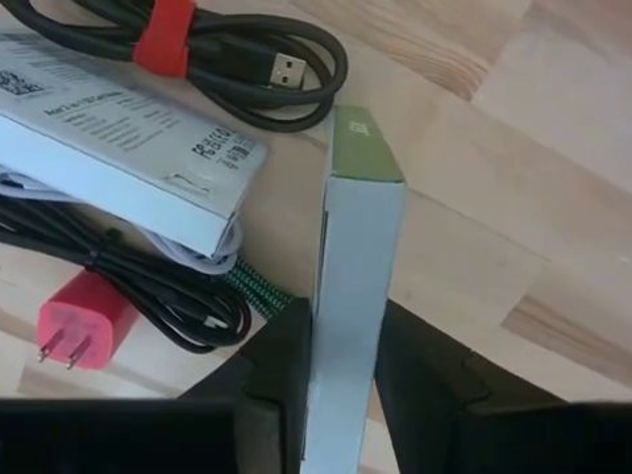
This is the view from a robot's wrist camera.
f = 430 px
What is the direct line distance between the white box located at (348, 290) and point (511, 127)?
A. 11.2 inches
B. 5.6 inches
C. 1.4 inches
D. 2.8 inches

B

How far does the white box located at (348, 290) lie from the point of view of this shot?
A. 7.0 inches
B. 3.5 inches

B

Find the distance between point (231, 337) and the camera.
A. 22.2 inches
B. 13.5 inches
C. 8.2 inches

C

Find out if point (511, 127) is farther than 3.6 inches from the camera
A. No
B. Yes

B

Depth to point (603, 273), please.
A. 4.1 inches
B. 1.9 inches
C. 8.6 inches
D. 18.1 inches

C

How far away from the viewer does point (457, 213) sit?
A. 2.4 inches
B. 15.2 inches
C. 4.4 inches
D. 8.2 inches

D

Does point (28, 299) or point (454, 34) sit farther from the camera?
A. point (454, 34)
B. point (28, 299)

B

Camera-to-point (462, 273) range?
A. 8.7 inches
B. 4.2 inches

A

